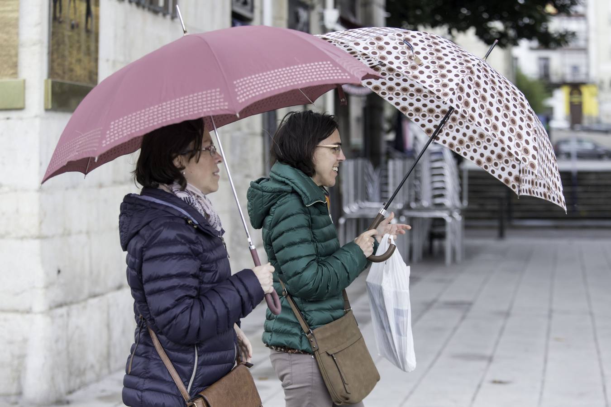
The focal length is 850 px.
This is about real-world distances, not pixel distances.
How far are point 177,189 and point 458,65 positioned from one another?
1.27 meters

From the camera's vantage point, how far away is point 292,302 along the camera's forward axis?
3.07 meters

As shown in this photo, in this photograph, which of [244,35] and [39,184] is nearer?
[244,35]

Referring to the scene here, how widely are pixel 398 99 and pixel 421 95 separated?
4.0 inches

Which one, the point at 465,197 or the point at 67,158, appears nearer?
the point at 67,158

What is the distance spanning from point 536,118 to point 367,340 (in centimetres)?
413

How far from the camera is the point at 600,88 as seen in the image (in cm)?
7769

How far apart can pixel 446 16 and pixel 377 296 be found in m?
13.3

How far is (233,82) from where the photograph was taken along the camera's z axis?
7.61 ft

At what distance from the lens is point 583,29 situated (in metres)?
78.6

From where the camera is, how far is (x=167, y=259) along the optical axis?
2334 mm

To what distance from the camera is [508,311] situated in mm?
8609

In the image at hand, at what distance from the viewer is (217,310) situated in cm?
238

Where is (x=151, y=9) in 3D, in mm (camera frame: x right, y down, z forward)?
(-1176, -1483, 6512)

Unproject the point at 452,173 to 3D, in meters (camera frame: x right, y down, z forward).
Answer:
(2.19, -0.44, 12.73)

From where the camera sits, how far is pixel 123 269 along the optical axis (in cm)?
603

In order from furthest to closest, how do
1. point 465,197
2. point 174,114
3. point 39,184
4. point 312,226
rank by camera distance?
point 465,197 > point 39,184 > point 312,226 > point 174,114

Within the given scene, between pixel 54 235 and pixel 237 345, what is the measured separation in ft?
9.22

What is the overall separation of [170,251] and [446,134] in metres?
1.71

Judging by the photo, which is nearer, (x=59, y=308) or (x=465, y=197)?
(x=59, y=308)

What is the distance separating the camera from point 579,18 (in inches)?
3068

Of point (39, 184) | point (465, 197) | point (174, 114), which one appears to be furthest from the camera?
point (465, 197)

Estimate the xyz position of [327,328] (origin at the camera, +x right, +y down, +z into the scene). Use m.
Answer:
(0.08, 0.45, 3.08)
